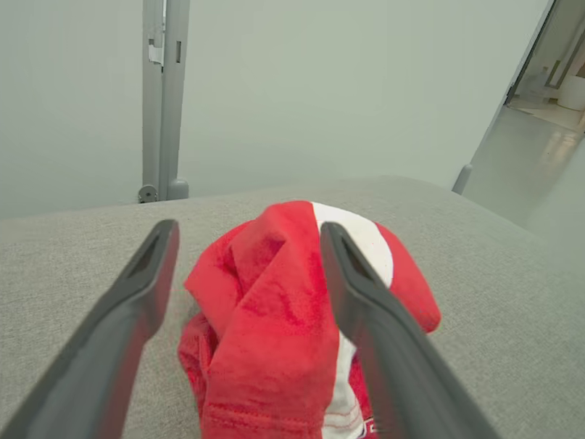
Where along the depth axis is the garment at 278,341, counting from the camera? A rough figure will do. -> Around 157 millimetres
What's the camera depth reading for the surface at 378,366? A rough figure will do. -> Around 73 millimetres
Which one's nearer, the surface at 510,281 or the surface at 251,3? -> The surface at 510,281
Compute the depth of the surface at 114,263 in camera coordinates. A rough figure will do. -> Around 277 millimetres
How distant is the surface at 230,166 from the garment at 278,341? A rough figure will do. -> Around 630 millimetres
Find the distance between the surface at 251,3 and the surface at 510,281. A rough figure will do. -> Around 561 millimetres
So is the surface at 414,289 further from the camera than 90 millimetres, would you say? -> Yep
